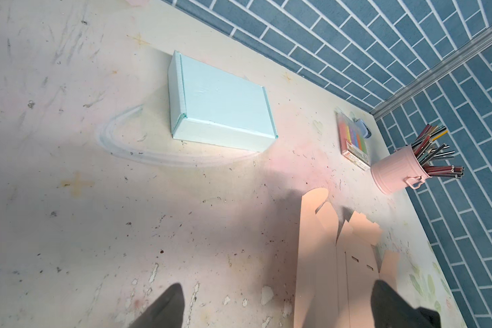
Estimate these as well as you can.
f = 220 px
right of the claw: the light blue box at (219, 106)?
Nope

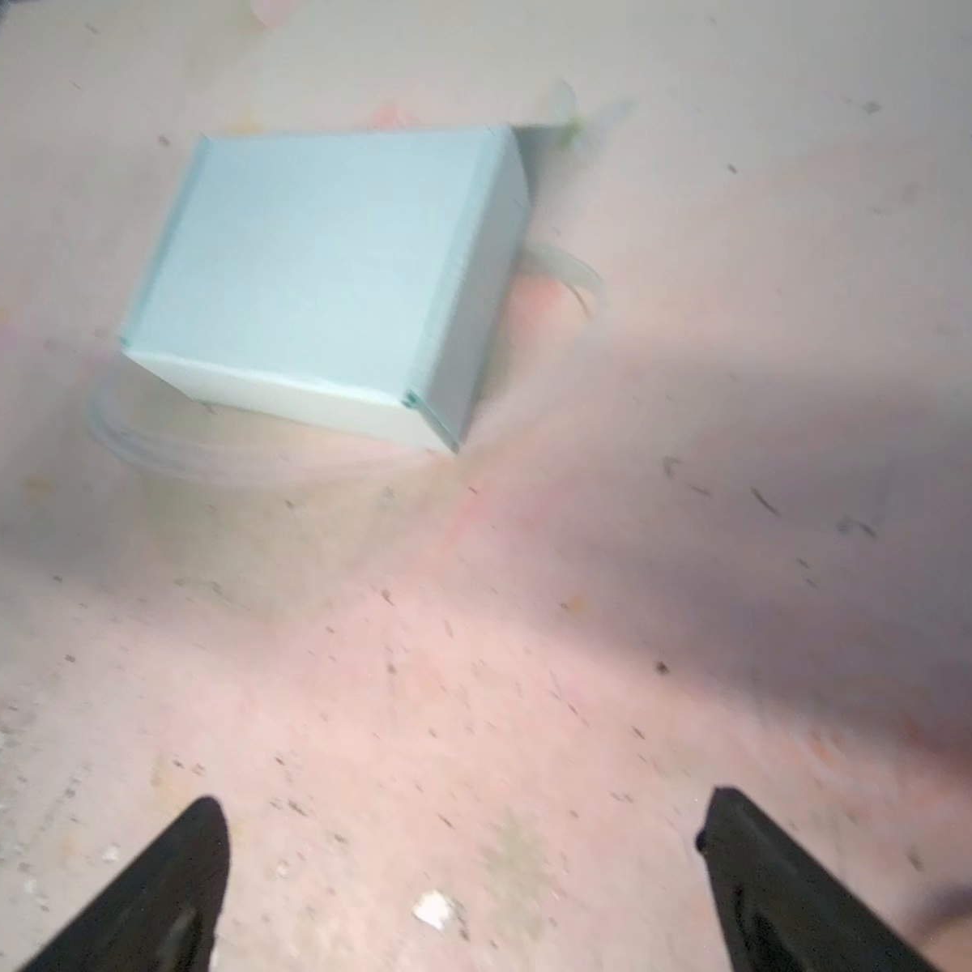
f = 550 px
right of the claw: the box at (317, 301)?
Nope

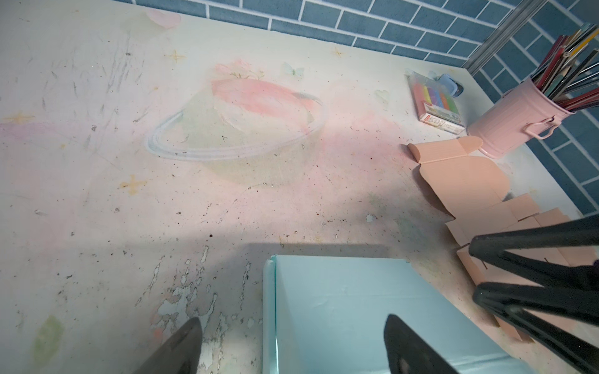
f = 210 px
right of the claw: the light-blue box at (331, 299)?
Yep

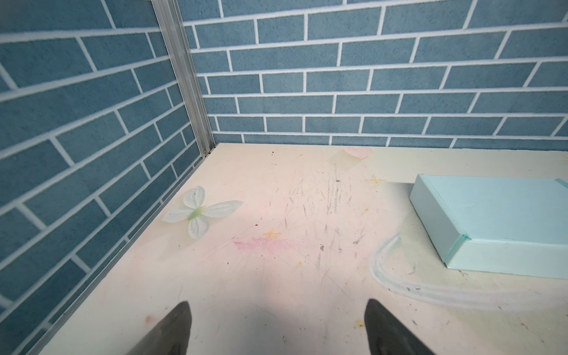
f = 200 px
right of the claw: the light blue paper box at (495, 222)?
Yep

